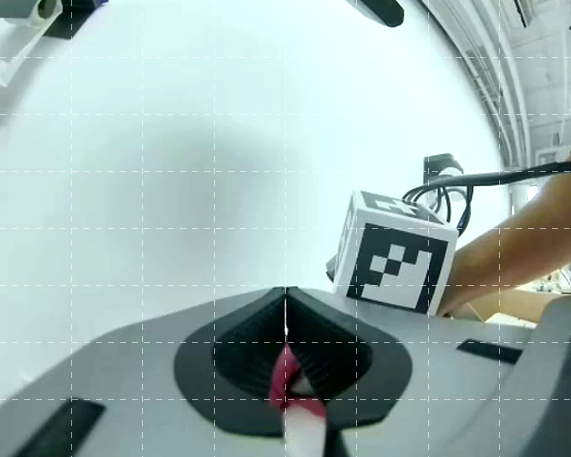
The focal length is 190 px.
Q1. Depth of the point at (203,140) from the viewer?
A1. 10.2 in

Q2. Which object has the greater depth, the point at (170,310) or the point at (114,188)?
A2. the point at (170,310)

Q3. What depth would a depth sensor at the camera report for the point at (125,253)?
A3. 9.0 in

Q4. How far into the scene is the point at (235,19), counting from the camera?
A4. 9.6 in

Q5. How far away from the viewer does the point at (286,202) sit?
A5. 13.2 in

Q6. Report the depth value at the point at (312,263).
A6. 14.6 in

